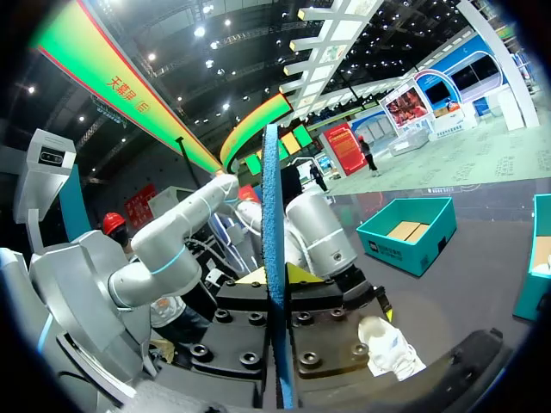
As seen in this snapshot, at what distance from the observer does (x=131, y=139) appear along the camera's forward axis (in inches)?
203.01

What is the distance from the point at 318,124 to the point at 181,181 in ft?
22.55

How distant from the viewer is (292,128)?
26.577 feet

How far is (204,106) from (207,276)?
661.1cm

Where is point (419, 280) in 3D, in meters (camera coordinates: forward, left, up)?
(0.421, -0.460, -0.269)

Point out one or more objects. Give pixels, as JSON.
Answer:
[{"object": "insole", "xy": [273, 259]}]

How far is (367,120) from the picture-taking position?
6.99 metres

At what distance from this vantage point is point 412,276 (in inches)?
17.99

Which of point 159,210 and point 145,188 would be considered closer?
point 159,210

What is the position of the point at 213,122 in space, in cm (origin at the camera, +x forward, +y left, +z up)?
(729.0, 296.4, 337.3)

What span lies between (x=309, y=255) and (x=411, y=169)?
473.8cm

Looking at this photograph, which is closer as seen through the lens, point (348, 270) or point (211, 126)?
point (348, 270)

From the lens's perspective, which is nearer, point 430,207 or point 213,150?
point 430,207

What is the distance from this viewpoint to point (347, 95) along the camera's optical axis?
7.98 metres

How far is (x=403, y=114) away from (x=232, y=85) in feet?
21.85

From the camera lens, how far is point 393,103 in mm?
5529

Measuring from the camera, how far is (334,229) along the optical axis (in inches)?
14.49

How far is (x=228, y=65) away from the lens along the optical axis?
15.977 ft
